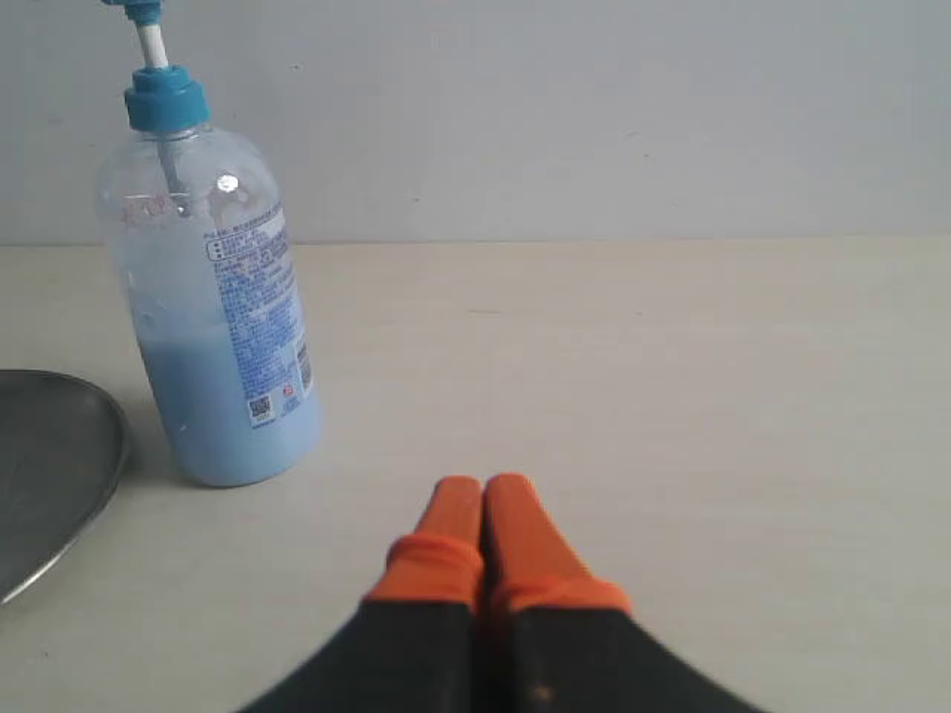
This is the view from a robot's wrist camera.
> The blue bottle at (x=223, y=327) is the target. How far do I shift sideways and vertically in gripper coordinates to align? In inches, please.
Left 4.9 in, down 2.1 in
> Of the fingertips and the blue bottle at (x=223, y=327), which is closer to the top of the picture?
The blue bottle at (x=223, y=327)
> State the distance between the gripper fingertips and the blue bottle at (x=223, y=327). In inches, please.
Around 11.1 in
